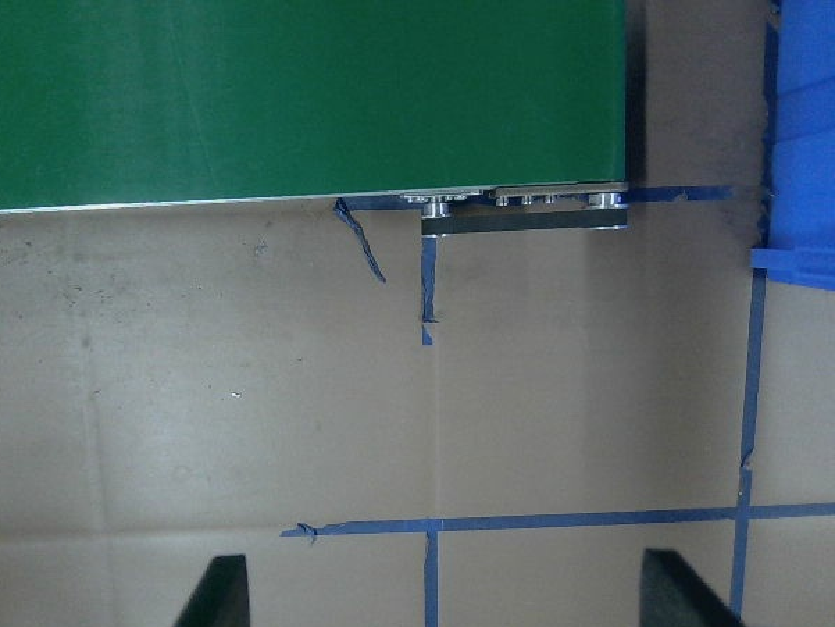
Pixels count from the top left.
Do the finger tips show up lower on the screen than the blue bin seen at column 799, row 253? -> Yep.
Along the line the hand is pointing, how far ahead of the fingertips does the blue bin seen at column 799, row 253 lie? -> 258 mm.
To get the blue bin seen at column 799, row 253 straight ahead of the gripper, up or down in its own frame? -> Up.
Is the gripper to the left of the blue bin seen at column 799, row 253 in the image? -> Yep.
